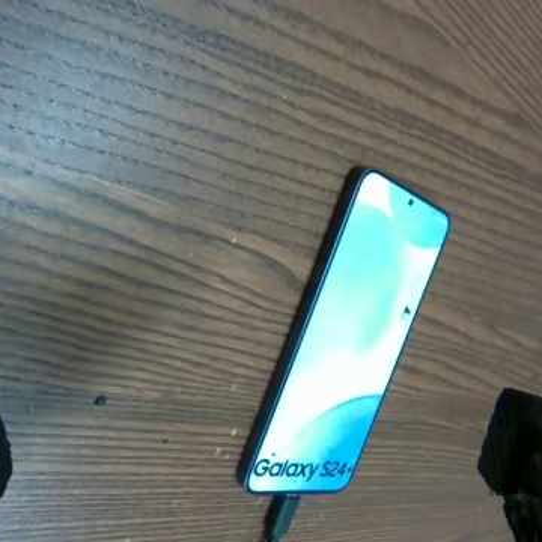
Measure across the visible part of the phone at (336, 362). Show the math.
Actual size ≈ 15.6 cm
Endpoints: (286, 492), (404, 187)
Size in the image = √((404 - 286)² + (492 - 187)²) = 327 px
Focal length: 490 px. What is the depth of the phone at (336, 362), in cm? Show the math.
Distance from the camera = focal length · actual size / size in the image = 490 · 15.6 / 327 = 23.4 cm
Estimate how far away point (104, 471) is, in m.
0.19
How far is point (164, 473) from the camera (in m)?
0.20
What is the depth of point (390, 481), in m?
0.30
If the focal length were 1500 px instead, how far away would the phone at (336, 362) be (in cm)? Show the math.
Distance from the camera = focal length · actual size / size in the image = 1500 · 15.6 / 327 = 71.6 cm
